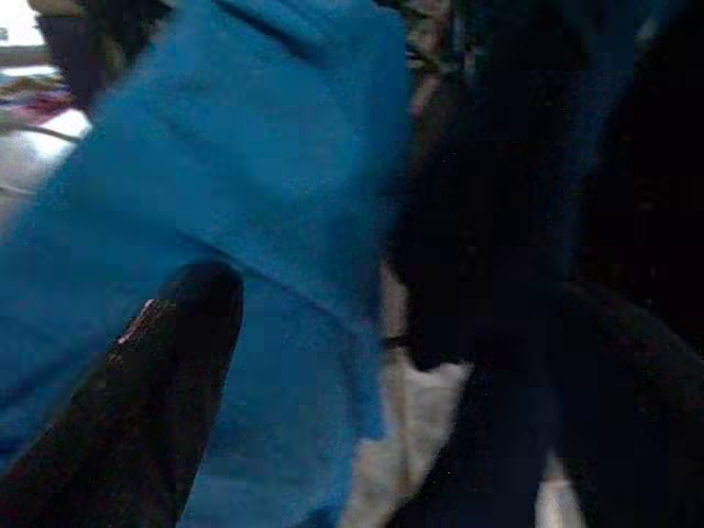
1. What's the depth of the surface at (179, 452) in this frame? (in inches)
2.8 inches
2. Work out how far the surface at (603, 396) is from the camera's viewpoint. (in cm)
7.6 centimetres
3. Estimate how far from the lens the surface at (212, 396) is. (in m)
0.086 metres
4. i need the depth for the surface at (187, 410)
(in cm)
7.3 centimetres
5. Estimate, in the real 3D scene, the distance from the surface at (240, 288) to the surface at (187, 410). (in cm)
3.1 centimetres
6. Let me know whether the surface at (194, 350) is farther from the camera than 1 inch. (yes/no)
Yes
